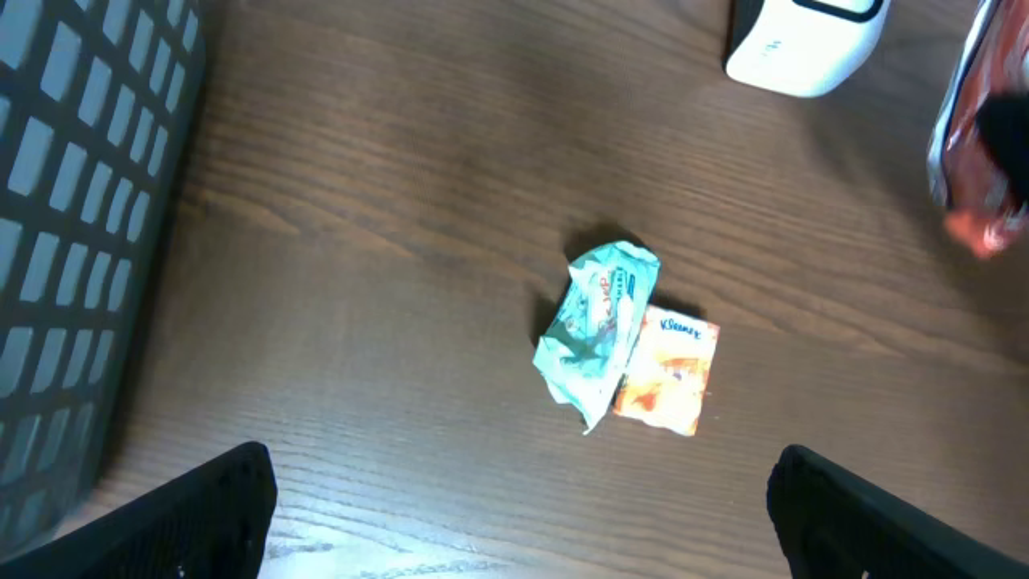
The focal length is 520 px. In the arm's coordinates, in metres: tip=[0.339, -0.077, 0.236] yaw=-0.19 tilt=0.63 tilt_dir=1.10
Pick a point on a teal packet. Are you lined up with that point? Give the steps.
Teal packet: at (581, 361)
Going straight down, the gripper lands at: (439, 398)
Error right in the image ≈ 0.082 m
Error up in the image ≈ 0.025 m
Image right, in the arm's axes = (cos(yaw), sin(yaw)) = (cos(-0.19), sin(-0.19)) = (0.982, -0.189)
Image up, in the arm's axes = (-sin(yaw), cos(yaw)) = (0.189, 0.982)
Move = error right × image right + error up × image up = 0.082 × (0.982, -0.189) + 0.025 × (0.189, 0.982) = (0.085, 0.009) m
Target = tip + move = (0.339, -0.077) + (0.085, 0.009) = (0.424, -0.068) m
Distance to move = √(0.085² + 0.009²) = 0.085 m
Lined up (within 0.02 m)? 0.085 ≥ 0.02, so no
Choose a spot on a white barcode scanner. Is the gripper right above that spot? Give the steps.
White barcode scanner: at (801, 41)
Going straight down, the gripper lands at: (439, 398)
Error right in the image ≈ 0.235 m
Error up in the image ≈ 0.245 m
Image right, in the arm's axes = (cos(yaw), sin(yaw)) = (cos(-0.19), sin(-0.19)) = (0.982, -0.189)
Image up, in the arm's axes = (-sin(yaw), cos(yaw)) = (0.189, 0.982)
Move = error right × image right + error up × image up = 0.235 × (0.982, -0.189) + 0.245 × (0.189, 0.982) = (0.277, 0.196) m
Target = tip + move = (0.339, -0.077) + (0.277, 0.196) = (0.616, 0.119) m
Distance to move = √(0.277² + 0.196²) = 0.339 m
Lined up (within 0.02 m)? 0.339 ≥ 0.02, so no
